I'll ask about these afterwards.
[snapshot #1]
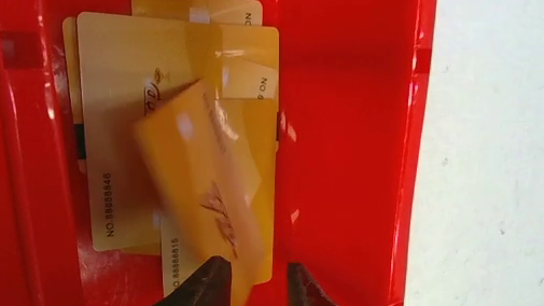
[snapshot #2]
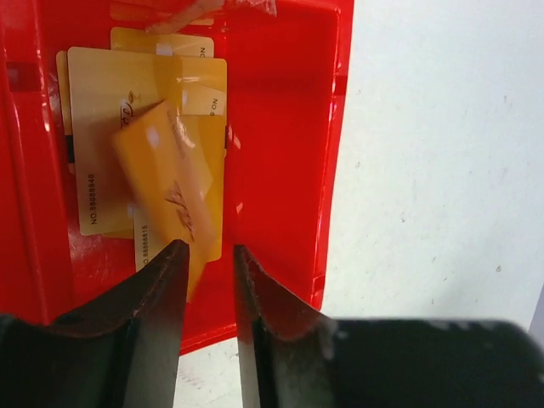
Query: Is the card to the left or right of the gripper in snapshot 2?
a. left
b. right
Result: a
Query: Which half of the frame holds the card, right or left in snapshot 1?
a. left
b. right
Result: a
